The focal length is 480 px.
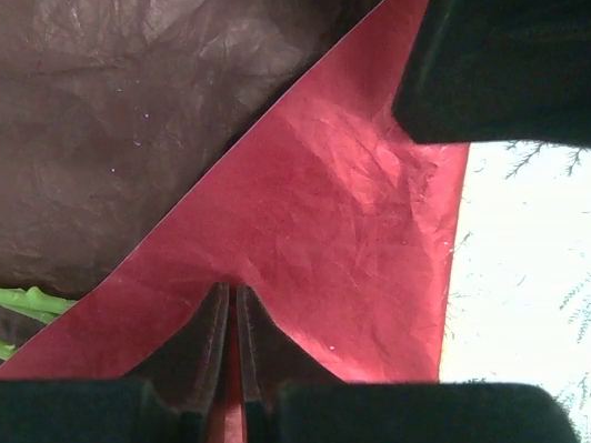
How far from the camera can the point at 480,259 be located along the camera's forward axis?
155 mm

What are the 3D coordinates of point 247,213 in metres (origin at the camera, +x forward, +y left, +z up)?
(0.145, 0.015, 0.002)

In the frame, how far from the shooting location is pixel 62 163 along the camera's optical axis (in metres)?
0.139

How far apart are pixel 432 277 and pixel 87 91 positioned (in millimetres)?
120

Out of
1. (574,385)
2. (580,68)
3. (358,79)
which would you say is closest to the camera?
(580,68)

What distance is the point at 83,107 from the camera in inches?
5.38

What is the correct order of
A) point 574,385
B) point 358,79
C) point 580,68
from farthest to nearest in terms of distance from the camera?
point 574,385 > point 358,79 > point 580,68

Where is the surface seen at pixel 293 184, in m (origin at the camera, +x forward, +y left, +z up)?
(0.144, 0.001, 0.011)

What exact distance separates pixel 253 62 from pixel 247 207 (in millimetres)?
42

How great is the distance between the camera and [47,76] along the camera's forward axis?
5.27 inches

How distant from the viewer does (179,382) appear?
0.074 meters

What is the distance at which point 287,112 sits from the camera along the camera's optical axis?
140mm

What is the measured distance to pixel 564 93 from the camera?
0.285ft

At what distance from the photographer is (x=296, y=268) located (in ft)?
0.495

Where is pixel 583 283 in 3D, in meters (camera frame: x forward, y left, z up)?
(0.160, -0.090, -0.020)

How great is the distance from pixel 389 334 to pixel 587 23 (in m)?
0.107

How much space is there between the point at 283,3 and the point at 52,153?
0.266 feet

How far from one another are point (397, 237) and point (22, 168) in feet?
0.384

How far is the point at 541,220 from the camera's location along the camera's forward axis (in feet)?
0.507

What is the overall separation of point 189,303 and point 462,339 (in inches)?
3.51

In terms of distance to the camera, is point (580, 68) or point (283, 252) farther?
point (283, 252)

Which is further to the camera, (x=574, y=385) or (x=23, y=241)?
(x=574, y=385)
